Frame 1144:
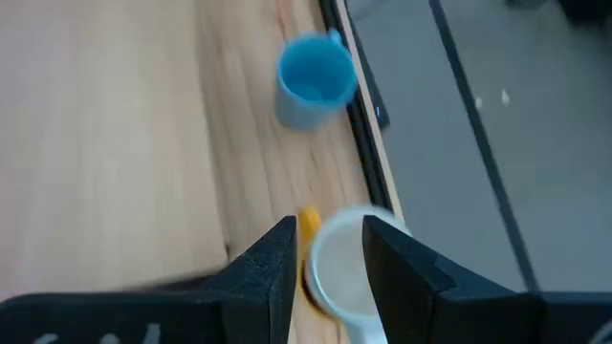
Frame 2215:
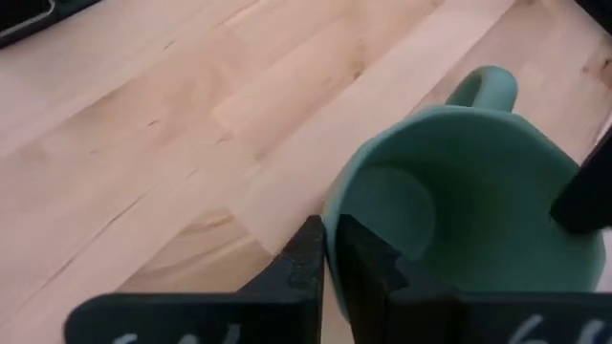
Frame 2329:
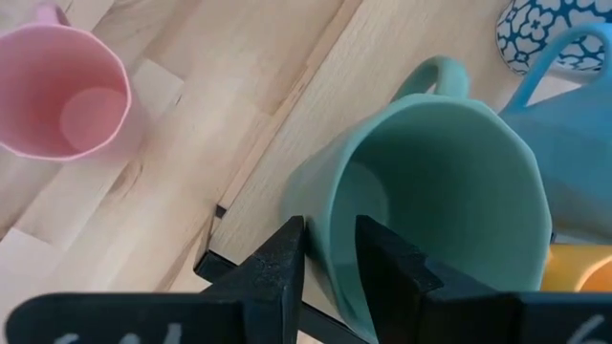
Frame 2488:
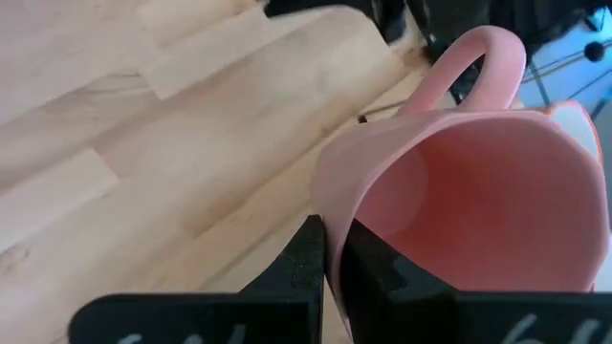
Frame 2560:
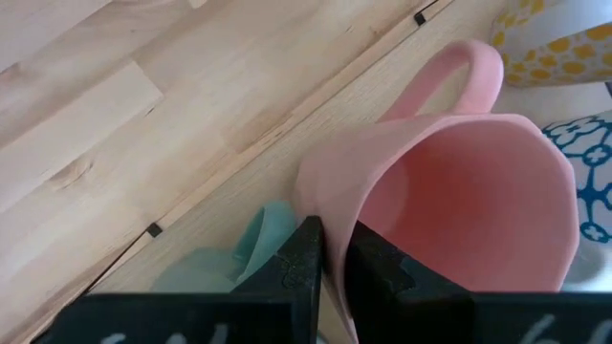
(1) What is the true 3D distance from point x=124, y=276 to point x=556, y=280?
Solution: 20.1 cm
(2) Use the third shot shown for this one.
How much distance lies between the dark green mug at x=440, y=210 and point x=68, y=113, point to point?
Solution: 31.7 cm
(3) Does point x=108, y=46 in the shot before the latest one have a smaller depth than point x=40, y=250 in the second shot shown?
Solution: No
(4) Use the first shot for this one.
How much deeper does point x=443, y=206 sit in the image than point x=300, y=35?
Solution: 97.4 cm
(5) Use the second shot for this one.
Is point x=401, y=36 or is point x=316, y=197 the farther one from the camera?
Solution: Point x=401, y=36
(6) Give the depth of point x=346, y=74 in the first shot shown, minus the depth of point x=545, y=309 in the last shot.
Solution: 32.5 cm
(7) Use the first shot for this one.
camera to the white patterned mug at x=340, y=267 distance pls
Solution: 22.7 cm
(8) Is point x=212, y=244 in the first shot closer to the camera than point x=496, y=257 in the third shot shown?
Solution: No
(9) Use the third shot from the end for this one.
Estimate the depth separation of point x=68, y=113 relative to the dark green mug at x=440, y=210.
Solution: 13.7 cm
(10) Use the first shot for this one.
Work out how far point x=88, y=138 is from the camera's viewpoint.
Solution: 22.8 cm
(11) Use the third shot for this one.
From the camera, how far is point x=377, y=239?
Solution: 8.6 cm
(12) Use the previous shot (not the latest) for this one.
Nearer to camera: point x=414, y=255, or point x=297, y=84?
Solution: Point x=414, y=255
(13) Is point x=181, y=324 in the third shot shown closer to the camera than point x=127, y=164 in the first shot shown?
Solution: Yes
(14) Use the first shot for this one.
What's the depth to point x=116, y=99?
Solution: 23.8 cm
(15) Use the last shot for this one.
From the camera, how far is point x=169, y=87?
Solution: 31.0 cm
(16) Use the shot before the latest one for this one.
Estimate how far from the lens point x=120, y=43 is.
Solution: 31.3 cm
